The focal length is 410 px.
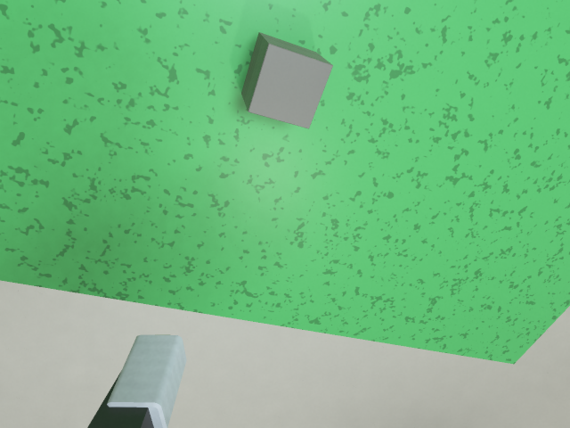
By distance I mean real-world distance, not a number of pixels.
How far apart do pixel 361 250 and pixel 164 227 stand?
0.175 m

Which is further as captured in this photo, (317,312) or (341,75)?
(317,312)

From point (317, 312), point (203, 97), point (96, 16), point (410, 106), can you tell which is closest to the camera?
point (96, 16)

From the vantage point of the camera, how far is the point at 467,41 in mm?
293

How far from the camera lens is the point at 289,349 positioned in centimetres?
169.7

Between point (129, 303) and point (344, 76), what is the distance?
4.344 feet

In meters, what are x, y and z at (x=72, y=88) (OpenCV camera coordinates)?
(-0.134, -0.079, 0.260)

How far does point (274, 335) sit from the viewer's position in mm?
1637

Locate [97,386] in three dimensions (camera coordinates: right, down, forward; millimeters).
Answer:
(-728, 669, 1596)

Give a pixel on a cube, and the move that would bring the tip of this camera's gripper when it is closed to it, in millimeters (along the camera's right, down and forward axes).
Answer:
[285,81], offset (-21, -107, 155)

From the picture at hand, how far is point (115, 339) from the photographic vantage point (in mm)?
1485

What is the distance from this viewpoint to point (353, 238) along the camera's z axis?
369 mm

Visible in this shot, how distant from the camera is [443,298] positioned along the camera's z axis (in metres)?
0.437

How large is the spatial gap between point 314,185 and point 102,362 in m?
1.507

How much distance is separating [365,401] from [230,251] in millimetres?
1932

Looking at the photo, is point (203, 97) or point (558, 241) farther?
point (558, 241)

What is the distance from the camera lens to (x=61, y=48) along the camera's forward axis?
24.7 centimetres

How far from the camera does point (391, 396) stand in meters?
2.030
